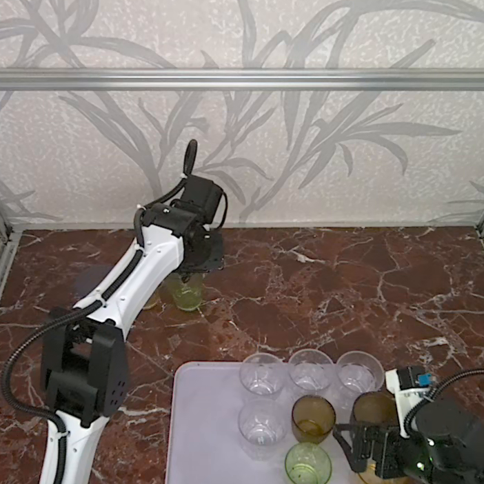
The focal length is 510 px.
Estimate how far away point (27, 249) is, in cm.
120.1
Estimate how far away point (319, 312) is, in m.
1.09
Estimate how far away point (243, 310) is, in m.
1.09
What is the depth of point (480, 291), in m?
1.12
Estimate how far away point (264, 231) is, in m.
1.24
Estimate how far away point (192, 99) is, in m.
1.03
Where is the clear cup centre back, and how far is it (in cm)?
(310, 370), 94.0 cm
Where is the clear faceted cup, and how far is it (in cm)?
(362, 371), 94.0 cm
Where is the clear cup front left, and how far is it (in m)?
(261, 373), 0.927 m
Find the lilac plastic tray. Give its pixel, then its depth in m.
(229, 439), 0.900 m
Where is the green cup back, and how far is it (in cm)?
(308, 465), 86.5 cm
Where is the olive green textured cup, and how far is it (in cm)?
(311, 419), 90.6 cm
